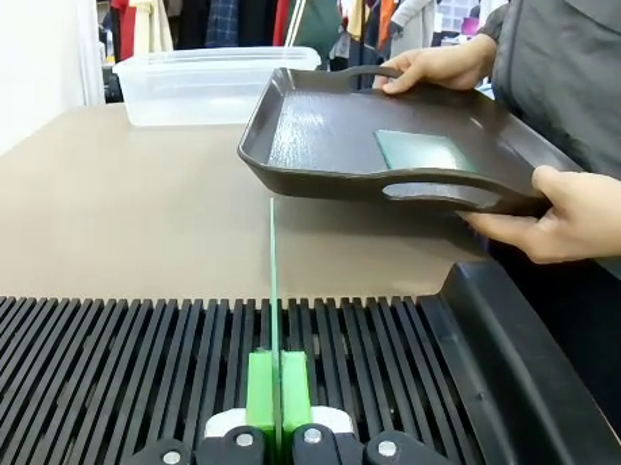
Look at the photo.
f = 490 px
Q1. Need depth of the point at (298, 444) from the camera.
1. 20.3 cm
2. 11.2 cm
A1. 2. 11.2 cm

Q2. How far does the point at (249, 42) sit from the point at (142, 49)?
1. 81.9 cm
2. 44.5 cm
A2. 2. 44.5 cm

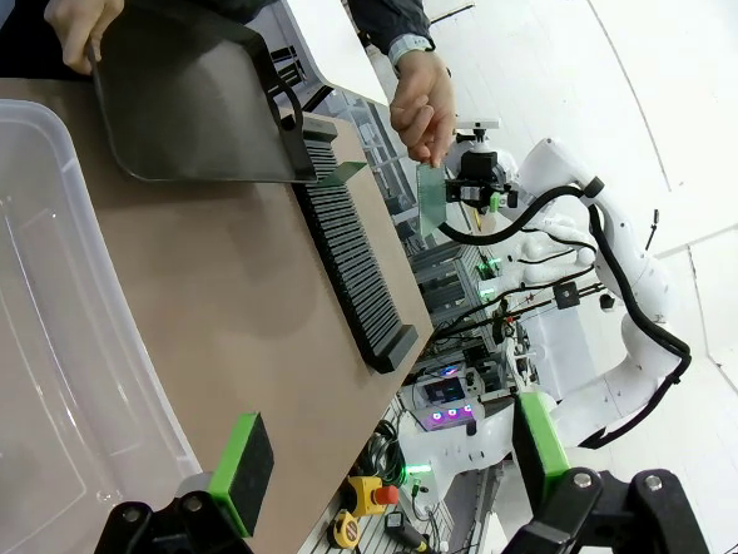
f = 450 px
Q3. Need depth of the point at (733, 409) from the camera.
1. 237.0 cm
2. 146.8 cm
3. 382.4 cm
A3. 1. 237.0 cm

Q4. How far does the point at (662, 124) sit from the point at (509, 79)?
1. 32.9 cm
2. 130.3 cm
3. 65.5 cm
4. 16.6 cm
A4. 2. 130.3 cm

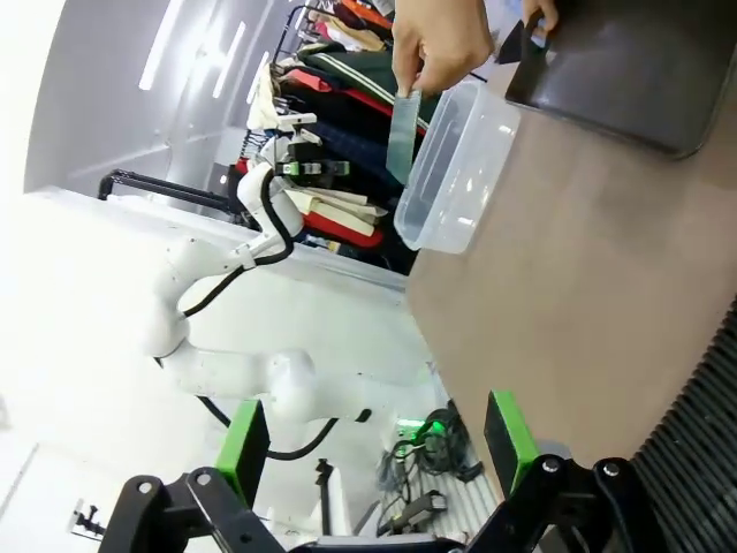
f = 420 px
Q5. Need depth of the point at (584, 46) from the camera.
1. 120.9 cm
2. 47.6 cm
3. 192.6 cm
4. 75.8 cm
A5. 2. 47.6 cm

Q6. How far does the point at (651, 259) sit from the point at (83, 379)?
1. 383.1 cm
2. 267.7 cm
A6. 2. 267.7 cm

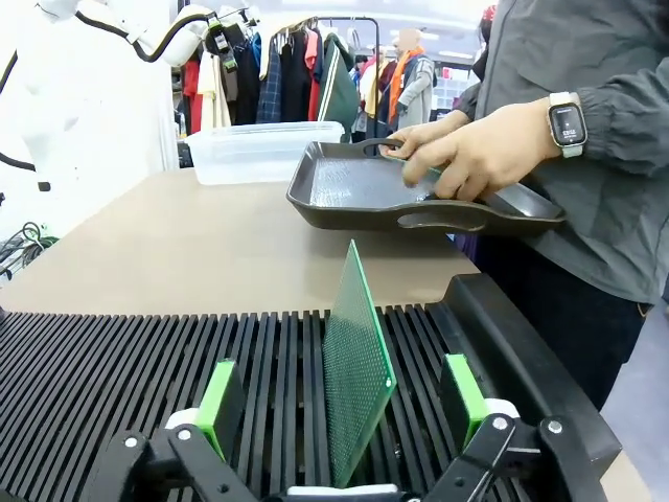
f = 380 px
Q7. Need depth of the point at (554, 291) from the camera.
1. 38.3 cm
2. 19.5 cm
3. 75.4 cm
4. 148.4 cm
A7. 1. 38.3 cm

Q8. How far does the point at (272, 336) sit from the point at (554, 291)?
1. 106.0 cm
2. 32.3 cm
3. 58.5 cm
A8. 2. 32.3 cm

